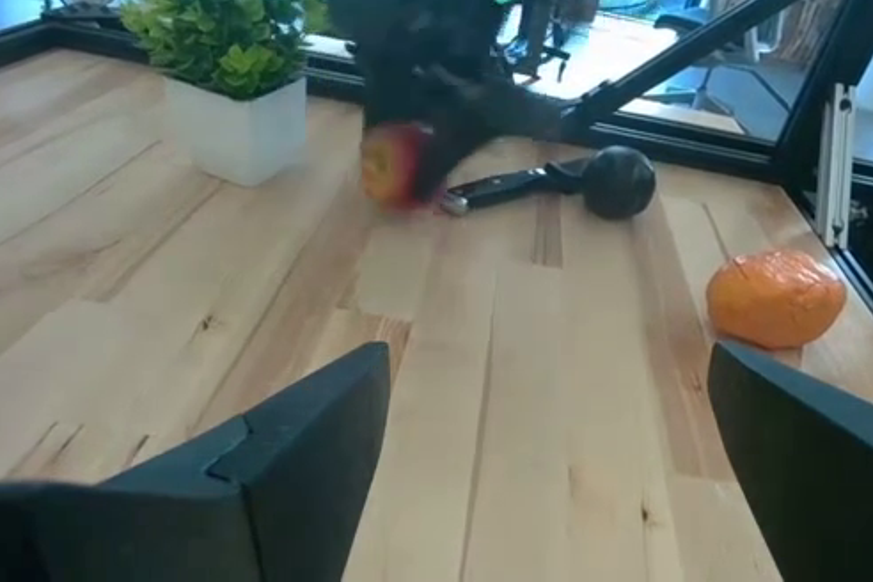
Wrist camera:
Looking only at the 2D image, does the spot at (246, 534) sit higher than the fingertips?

no

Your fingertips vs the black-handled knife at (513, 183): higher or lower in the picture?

lower

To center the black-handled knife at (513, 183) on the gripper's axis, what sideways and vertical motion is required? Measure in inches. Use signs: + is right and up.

(-0.3, -1.5)

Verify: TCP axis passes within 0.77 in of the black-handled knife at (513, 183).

no

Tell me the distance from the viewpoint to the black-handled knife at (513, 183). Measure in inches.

17.9

